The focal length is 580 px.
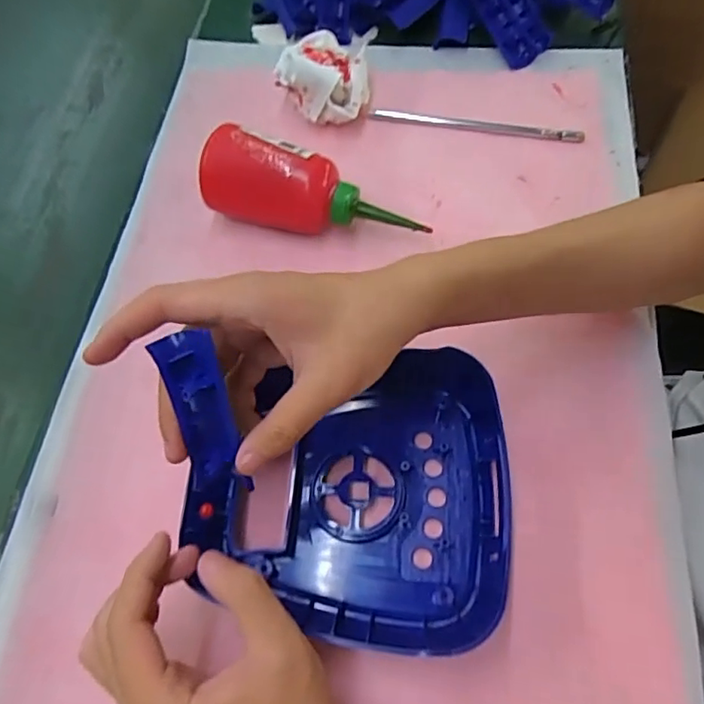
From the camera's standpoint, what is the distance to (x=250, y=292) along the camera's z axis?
0.26 m

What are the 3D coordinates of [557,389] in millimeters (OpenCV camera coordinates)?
(136, 25, 387)

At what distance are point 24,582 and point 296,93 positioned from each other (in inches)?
15.98

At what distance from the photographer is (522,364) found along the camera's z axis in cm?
38.9

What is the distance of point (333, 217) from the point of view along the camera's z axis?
43.5 centimetres

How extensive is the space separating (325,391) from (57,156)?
40.6 centimetres

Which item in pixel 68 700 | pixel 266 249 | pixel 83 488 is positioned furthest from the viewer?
pixel 266 249

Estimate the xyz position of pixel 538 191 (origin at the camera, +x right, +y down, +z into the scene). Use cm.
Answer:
(14.8, -12.7, 46.4)

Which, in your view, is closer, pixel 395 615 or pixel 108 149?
pixel 395 615

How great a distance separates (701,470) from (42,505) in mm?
443

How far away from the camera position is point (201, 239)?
44.6cm

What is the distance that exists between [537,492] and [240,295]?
0.23 m

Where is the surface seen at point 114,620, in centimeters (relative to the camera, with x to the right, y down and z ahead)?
(-10.1, 11.4, 24.6)

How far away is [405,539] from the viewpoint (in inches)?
13.33

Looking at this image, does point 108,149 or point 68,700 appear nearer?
point 68,700

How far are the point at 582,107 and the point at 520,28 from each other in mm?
100

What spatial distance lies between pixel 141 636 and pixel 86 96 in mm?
500

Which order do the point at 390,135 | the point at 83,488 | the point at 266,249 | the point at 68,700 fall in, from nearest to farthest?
1. the point at 68,700
2. the point at 83,488
3. the point at 266,249
4. the point at 390,135

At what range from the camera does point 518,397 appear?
0.38m

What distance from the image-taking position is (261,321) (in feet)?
0.84

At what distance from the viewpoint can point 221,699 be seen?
0.777ft

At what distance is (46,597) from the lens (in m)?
0.34
